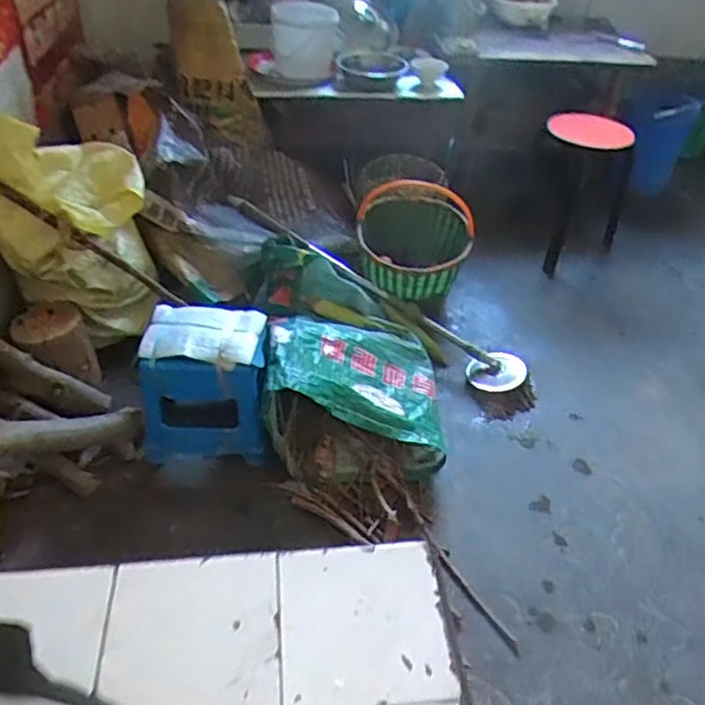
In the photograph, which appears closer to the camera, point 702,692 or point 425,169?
point 702,692

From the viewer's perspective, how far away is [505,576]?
1.412m

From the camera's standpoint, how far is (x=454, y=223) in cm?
224.7

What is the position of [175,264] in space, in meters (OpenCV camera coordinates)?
(-0.525, -0.261, 1.922)

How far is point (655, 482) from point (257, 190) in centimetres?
152.6

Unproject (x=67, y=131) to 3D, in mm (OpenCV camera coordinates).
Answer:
(-980, -761, 2224)

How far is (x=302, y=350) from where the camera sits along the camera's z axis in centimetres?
163.4

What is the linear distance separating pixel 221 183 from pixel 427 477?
119.3 centimetres

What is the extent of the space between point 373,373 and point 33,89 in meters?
1.399

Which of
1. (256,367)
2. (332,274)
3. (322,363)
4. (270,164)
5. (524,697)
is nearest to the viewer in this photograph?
(524,697)

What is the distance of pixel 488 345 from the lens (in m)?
2.119

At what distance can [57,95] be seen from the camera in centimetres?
215.2

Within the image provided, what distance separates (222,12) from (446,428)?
1.508 meters

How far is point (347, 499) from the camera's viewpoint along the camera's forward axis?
1.554m

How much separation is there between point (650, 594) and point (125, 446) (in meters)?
1.262

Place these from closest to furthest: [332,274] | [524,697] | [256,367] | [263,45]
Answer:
[524,697] < [256,367] < [332,274] < [263,45]

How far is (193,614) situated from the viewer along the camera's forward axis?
22.91 inches

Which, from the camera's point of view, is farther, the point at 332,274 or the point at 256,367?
the point at 332,274

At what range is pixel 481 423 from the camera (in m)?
1.777

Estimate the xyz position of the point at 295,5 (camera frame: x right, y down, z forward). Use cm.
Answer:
(-20.4, -124.9, 232.7)

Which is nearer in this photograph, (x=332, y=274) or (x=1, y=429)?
(x=1, y=429)

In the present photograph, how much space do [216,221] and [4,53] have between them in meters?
0.726

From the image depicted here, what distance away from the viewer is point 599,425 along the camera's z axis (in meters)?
1.794
